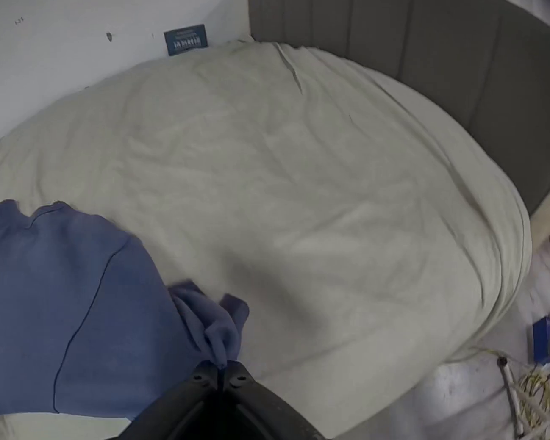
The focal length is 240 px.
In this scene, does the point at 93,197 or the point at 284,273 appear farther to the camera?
the point at 93,197

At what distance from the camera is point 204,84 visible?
0.445 metres

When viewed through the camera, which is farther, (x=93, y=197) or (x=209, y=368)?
(x=93, y=197)

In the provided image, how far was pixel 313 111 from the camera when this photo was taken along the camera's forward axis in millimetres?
359

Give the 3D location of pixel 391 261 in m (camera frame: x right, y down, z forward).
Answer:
(0.107, 0.033, 0.203)

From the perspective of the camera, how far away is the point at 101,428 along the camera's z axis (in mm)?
94

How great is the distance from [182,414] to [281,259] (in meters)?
0.149

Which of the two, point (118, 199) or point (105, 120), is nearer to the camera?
point (118, 199)

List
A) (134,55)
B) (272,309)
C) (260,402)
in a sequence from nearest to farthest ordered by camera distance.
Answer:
(260,402) → (272,309) → (134,55)

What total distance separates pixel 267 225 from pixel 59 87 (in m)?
1.161

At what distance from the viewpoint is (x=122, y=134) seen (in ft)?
1.062

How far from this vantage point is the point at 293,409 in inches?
2.47

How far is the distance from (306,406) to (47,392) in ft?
0.657

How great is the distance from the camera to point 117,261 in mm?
157

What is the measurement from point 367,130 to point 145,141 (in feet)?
1.049

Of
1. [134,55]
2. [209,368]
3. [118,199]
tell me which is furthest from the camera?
[134,55]

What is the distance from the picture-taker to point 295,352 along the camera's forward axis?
0.495ft

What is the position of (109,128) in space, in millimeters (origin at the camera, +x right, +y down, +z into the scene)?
(-280, -176, 342)

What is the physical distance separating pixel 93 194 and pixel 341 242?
28.5 cm

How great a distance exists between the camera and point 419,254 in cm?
21.1

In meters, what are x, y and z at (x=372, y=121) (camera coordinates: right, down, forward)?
(0.158, -0.158, 0.351)

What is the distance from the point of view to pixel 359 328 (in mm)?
164

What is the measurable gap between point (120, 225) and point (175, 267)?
0.275 ft
